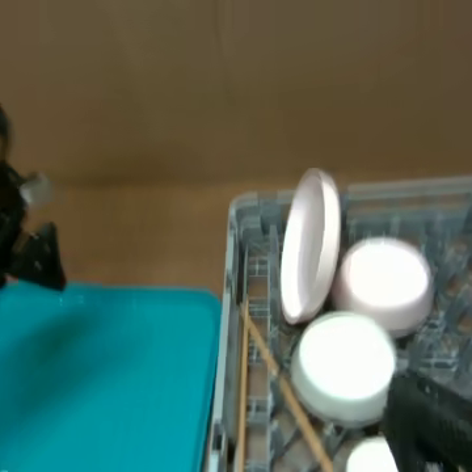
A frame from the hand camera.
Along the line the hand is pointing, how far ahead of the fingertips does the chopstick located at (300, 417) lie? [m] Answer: 0.268 meters
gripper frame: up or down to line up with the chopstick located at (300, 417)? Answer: down
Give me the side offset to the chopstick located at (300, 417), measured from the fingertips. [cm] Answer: right by 12.8 centimeters
